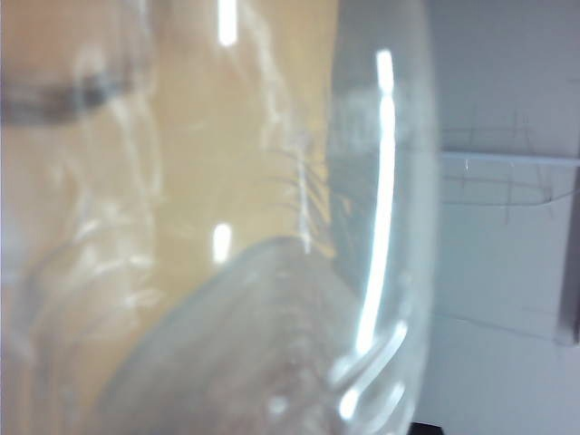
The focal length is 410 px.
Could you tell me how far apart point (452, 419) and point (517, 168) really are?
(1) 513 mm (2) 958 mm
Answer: 2
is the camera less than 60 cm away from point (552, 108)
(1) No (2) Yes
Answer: 1
